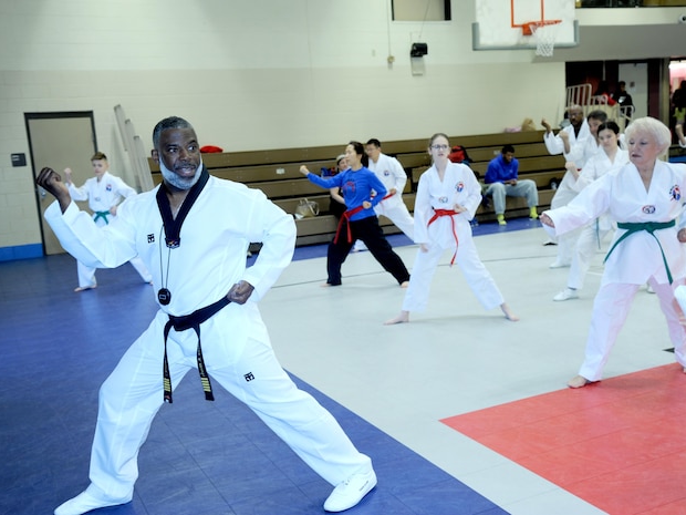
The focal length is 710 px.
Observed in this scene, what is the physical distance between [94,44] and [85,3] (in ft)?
2.17

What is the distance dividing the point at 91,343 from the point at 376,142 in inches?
207

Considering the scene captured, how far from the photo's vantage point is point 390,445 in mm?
3528

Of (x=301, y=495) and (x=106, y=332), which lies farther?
(x=106, y=332)

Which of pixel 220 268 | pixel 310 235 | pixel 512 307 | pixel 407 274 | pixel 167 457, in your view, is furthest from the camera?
pixel 310 235

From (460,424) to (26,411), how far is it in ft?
8.82

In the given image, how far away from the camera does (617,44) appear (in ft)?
53.0

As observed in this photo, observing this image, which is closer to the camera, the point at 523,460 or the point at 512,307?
the point at 523,460

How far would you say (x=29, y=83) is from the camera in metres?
11.7

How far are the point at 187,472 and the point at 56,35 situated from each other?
10322 millimetres

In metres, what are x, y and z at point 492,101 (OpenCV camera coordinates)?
(3.20, -3.33, 15.15)

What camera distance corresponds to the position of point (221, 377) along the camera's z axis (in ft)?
9.41

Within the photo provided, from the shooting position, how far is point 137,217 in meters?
2.88

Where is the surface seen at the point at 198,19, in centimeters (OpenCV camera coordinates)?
(-256, -422, 1257)

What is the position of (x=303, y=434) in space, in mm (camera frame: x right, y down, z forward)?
(-159, 718, 2874)

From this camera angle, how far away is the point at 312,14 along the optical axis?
1340cm

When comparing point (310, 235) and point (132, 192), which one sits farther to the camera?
point (310, 235)

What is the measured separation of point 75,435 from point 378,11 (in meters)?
11.7

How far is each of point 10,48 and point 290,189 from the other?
16.6 ft

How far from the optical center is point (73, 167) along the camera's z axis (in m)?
12.2

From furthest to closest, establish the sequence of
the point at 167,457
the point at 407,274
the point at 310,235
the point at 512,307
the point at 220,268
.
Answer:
the point at 310,235, the point at 407,274, the point at 512,307, the point at 167,457, the point at 220,268

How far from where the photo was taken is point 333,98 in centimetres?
1374

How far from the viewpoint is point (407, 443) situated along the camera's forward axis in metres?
3.54
